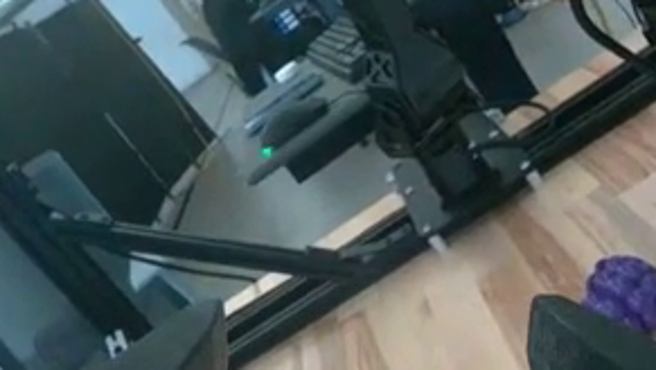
**how far away is the point at (163,3) from the camera in this shot**
The camera is separated from the point at (163,3) by 4.78 m.

**Work out how far the point at (64,62) is from the camera's viewpoint.**
The point at (64,62) is at a depth of 4.48 m.

**Depth comparison between the point at (25,285) and the point at (388,253): which is farther?**
Between the point at (388,253) and the point at (25,285), the one that lies farther from the camera is the point at (25,285).

**Now determine: the point at (442,256) or the point at (91,127), which is farther from the camera?**
In terms of distance to the camera, between the point at (442,256) and the point at (91,127) the larger belongs to the point at (91,127).

**Based on this photo, what's the distance between the point at (442,256) and the point at (163,3)?**
The 3D distance between the point at (442,256) and the point at (163,3) comes to 4.45 m.

**How far is it from the point at (25,285) over to the point at (174,256)?**
A straight line from the point at (25,285) to the point at (174,256) would be 1.43 m long.

**Report the depth value at the point at (174,256).**
The z-distance from the camera to the point at (174,256) is 0.70 m.

